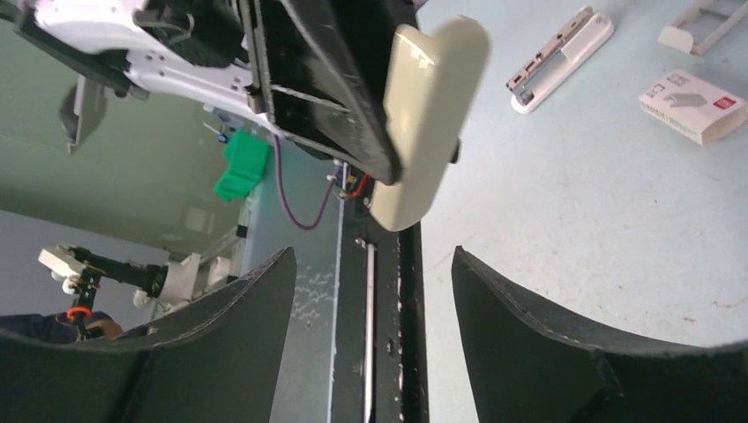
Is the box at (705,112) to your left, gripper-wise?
No
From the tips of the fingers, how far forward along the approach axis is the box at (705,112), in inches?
Roughly 4.7 in
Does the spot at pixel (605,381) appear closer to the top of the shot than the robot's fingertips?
No
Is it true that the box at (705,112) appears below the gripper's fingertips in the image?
No
